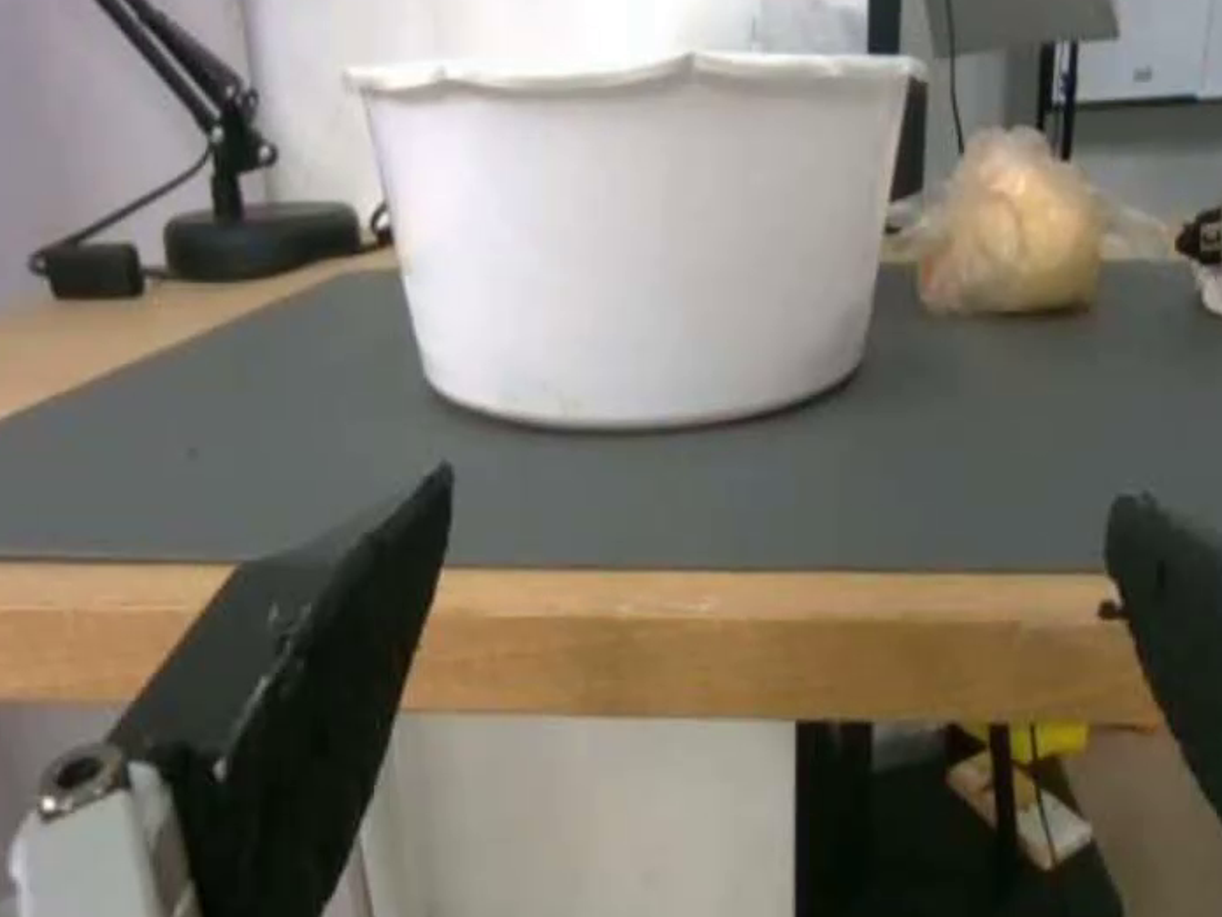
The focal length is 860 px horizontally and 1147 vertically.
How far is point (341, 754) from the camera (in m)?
0.10
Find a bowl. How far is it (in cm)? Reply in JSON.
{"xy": [632, 236], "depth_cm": 27.8}
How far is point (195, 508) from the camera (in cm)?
26.6
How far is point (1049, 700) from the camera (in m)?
0.21
